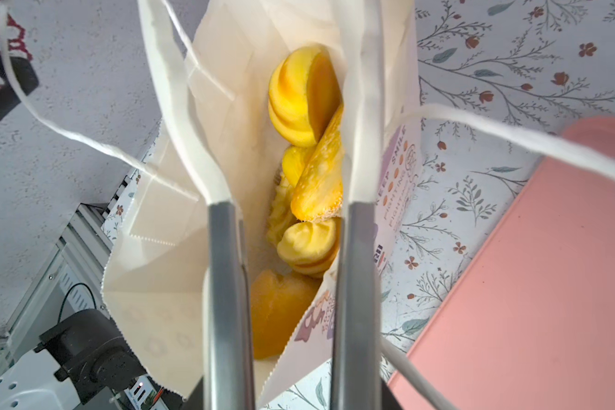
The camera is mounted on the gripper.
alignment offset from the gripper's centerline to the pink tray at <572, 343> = 27 cm to the right; 16 cm down.
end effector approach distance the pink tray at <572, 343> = 14 cm.
